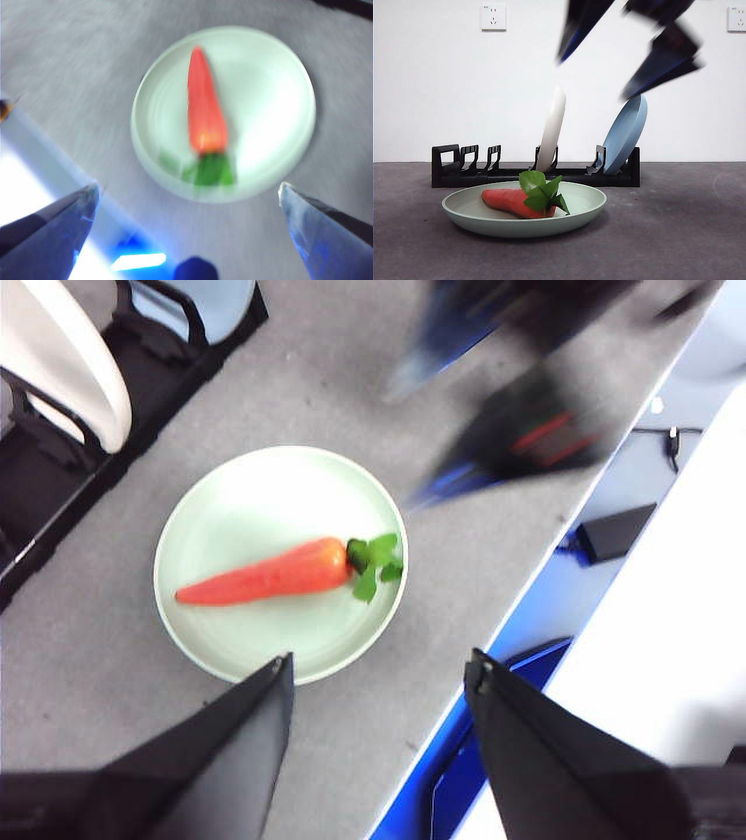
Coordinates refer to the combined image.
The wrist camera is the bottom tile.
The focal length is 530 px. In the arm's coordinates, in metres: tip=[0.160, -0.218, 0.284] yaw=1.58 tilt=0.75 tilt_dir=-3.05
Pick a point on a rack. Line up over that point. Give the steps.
Rack: pixel (36, 514)
Spot straight below the gripper: (412, 739)
Gap right in the image ≈ -0.314 m
Gap up in the image ≈ 0.185 m
Image right, in the arm's axes = (cos(yaw), sin(yaw)) = (cos(1.58), sin(1.58)) = (-0.009, 1.000)
Image up, in the arm's axes = (-sin(yaw), cos(yaw)) = (-1.000, -0.009)
Move = gap right × image right + gap up × image up = -0.314 × (-0.009, 1.000) + 0.185 × (-1.000, -0.009) = (-0.182, -0.316) m
New position = tip + move = (0.160, -0.218) + (-0.182, -0.316) = (-0.022, -0.534) m
Distance to move = √((-0.182)² + (-0.316)²) = 0.365 m
Lined up to begin with (within 0.02 m)? 0.365 ≥ 0.02, so no
